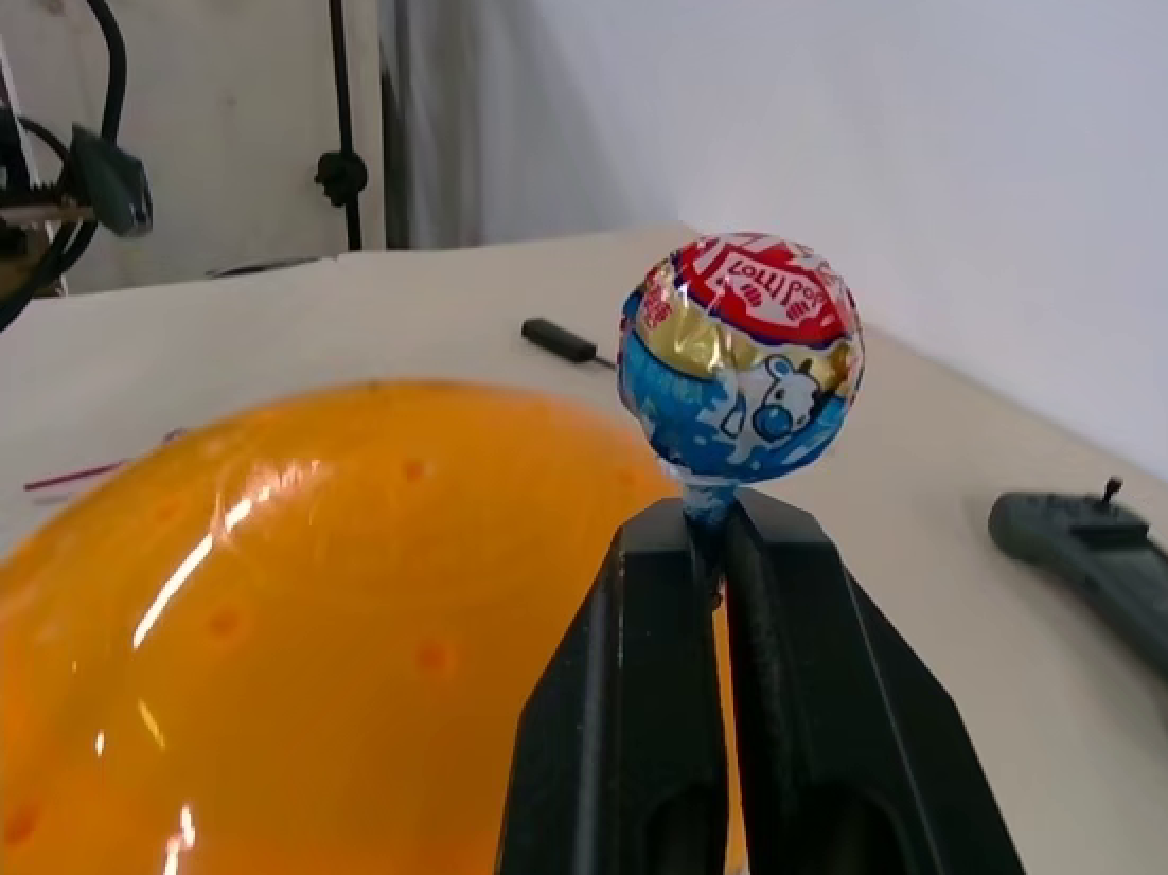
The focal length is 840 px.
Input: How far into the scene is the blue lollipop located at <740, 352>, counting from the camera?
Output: 7.9 cm
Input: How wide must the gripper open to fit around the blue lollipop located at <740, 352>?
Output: 2.6 cm
